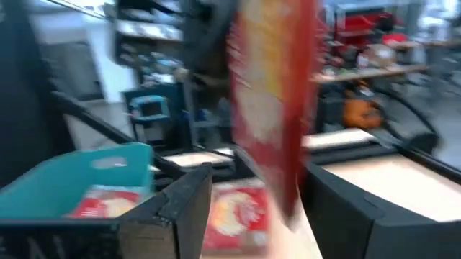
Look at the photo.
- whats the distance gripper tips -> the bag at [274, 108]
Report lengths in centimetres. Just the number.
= 3.3
